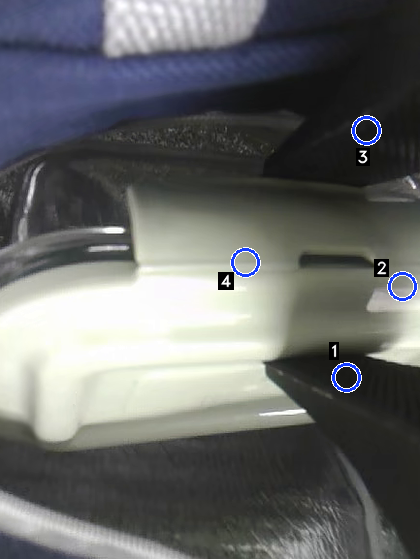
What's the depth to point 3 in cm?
8.2 centimeters
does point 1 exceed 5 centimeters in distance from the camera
yes
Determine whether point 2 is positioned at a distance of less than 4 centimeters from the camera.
no
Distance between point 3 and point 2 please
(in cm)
3.4 centimeters
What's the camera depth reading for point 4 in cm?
9.0 centimeters
